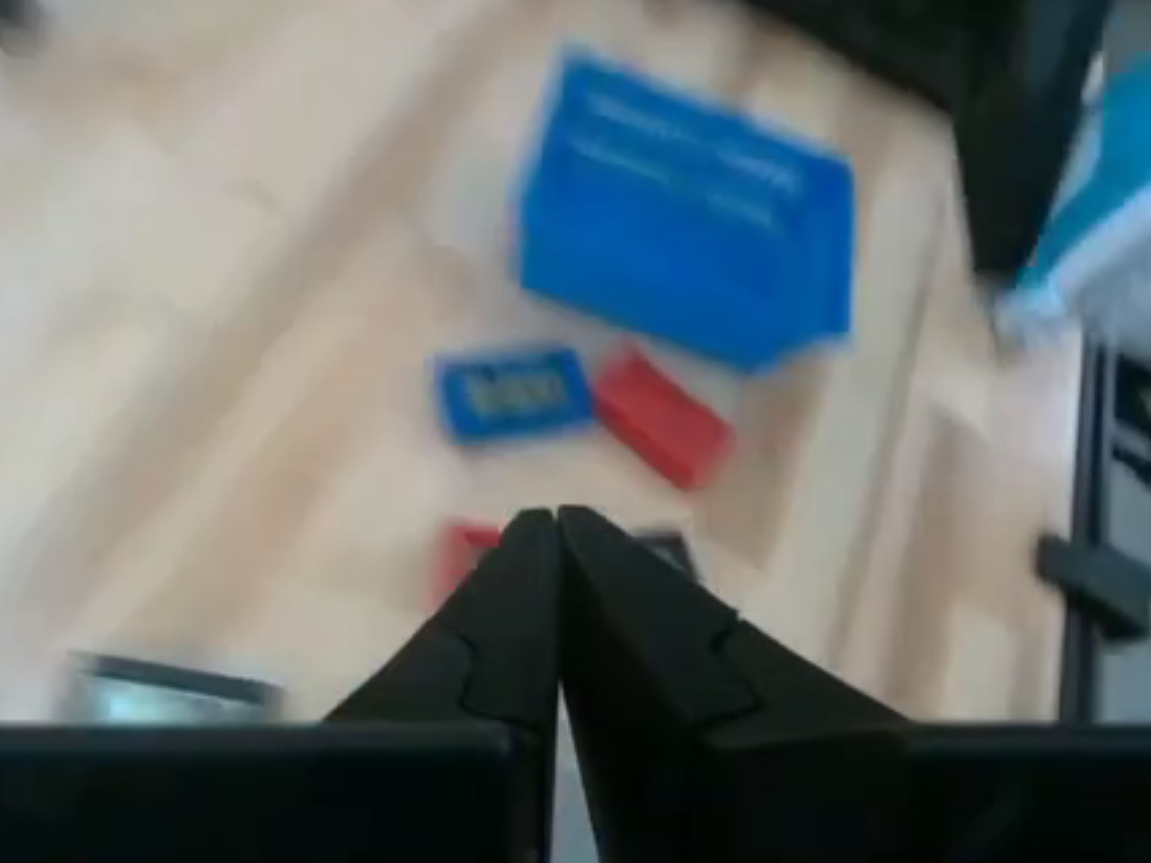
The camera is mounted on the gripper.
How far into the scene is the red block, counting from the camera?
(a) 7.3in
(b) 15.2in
(b) 15.2in

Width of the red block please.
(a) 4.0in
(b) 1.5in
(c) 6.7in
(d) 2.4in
(b) 1.5in

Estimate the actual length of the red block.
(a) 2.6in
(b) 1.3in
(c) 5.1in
(a) 2.6in

